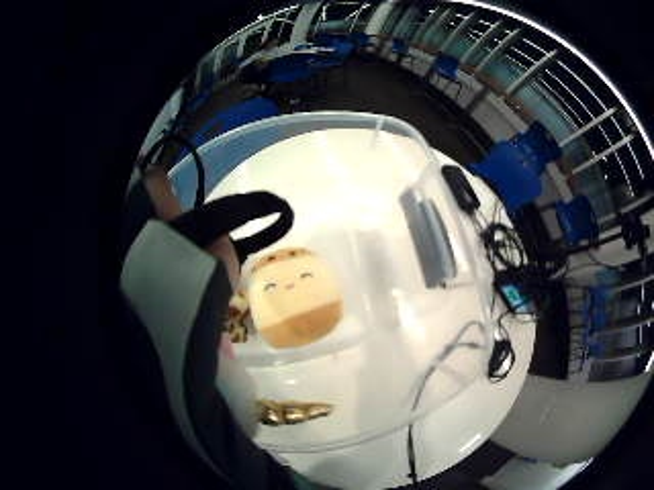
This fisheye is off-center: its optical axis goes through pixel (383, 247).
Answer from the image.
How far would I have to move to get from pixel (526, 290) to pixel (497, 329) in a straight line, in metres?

0.126 m

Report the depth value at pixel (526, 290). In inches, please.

11.4 in

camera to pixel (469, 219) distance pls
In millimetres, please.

403 mm

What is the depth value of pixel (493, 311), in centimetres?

34.6 cm

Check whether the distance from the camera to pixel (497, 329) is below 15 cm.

nope

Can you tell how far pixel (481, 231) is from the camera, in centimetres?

39.7 cm

